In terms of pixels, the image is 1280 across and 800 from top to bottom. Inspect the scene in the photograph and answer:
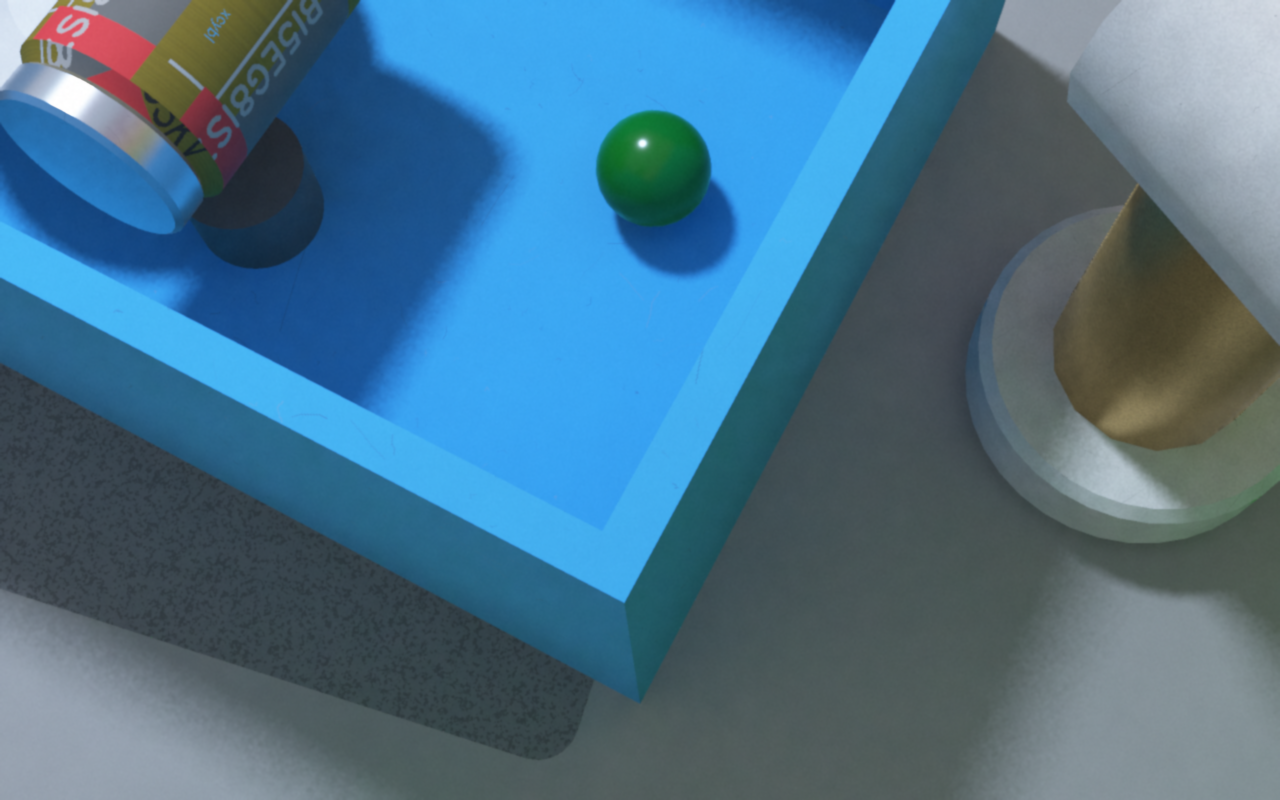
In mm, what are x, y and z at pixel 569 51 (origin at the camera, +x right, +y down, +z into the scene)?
(-28, -138, 632)

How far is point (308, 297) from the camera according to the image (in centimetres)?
60.0

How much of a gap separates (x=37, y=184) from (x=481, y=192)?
17.2 cm

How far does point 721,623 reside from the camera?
22.02 inches

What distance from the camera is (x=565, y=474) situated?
1.887ft

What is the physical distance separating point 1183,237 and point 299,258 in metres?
0.328

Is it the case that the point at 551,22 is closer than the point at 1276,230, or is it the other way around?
the point at 1276,230

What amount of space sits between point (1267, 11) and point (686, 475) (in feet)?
0.567

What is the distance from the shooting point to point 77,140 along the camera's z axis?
0.487m

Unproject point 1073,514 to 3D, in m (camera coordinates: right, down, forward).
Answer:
(0.149, 0.039, 0.551)

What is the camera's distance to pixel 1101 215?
56.8 cm

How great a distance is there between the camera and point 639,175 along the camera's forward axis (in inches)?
22.45

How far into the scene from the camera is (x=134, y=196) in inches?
19.94

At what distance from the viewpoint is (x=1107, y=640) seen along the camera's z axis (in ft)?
1.818

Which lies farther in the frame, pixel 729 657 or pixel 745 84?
pixel 745 84

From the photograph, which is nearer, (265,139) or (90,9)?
(90,9)

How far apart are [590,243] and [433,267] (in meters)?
0.060
